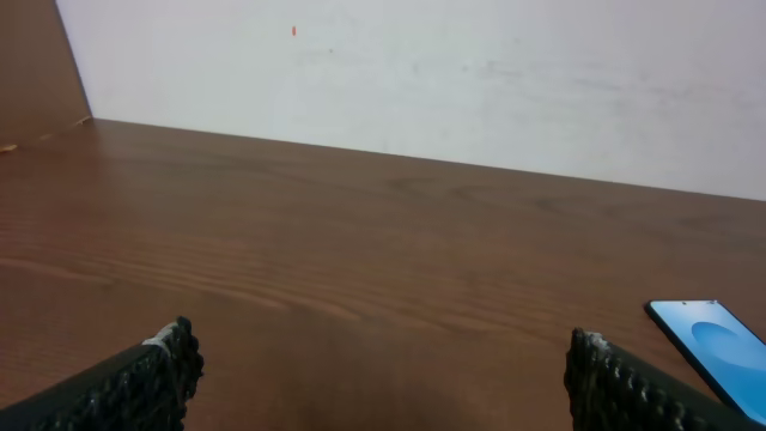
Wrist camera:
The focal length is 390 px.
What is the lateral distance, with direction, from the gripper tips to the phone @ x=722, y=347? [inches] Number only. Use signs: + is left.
-11.0
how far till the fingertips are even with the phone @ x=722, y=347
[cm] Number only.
16.8
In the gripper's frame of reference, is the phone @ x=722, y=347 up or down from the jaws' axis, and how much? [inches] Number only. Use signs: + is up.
-6.5
